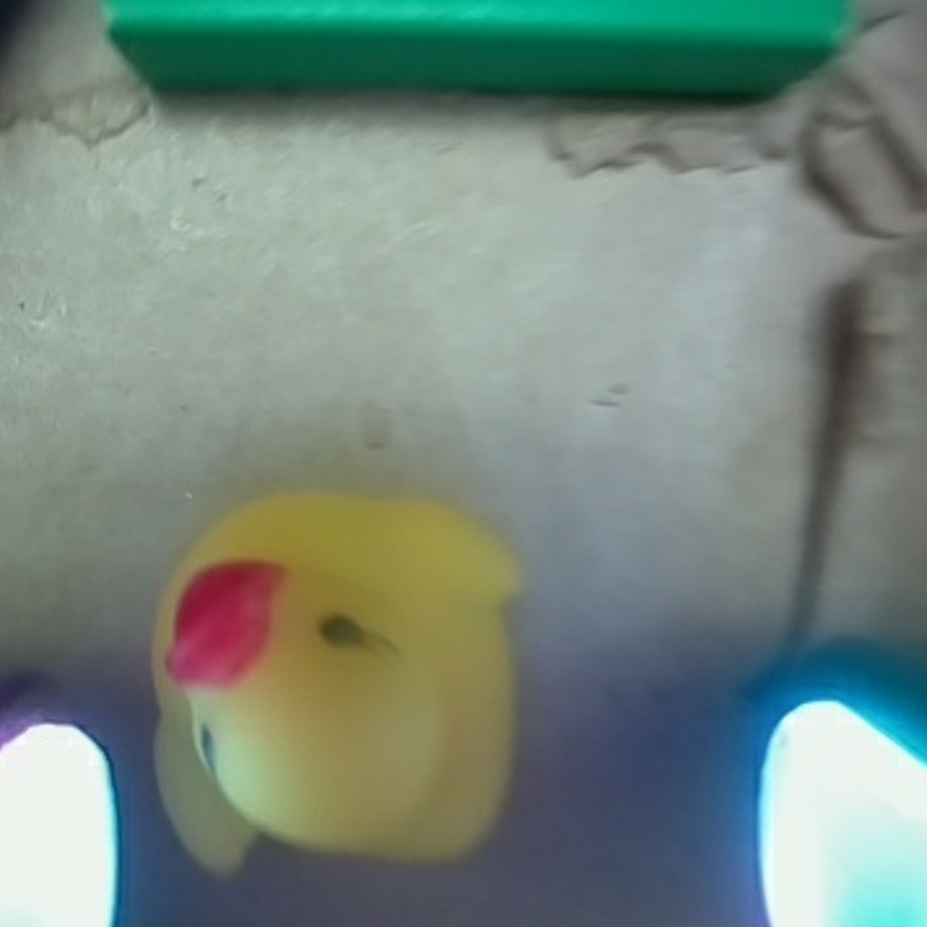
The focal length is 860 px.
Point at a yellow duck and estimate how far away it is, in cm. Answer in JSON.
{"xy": [305, 660], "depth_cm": 7.7}
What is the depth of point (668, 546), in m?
0.087
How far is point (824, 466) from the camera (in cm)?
8.8
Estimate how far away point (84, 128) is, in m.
0.083
